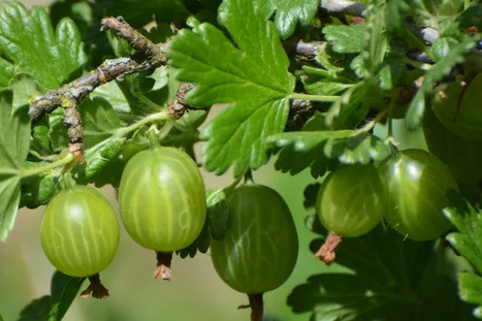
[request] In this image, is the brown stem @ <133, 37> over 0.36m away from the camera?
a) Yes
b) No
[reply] b
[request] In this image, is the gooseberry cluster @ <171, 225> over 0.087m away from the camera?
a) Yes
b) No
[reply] a
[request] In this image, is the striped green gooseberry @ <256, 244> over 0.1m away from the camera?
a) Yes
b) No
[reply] a
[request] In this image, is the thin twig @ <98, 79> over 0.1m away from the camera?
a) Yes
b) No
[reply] a
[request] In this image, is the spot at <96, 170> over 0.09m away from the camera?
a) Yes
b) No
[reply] a
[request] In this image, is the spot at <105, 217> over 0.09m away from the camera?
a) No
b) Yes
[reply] b
